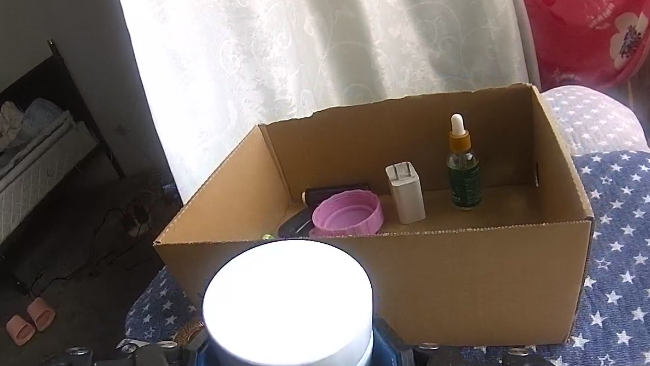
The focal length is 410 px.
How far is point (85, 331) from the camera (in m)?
1.28
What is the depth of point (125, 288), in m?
1.41
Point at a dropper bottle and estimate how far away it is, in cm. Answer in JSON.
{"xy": [464, 172], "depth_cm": 36.9}
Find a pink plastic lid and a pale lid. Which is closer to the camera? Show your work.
Pink plastic lid: at (354, 212), depth ≈ 43.8 cm
Pale lid: at (287, 308), depth ≈ 10.3 cm
Comparison: 10.3 < 43.8
Closer: pale lid
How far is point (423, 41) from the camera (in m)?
1.05
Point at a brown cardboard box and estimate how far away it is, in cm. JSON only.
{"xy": [494, 274], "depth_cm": 21.9}
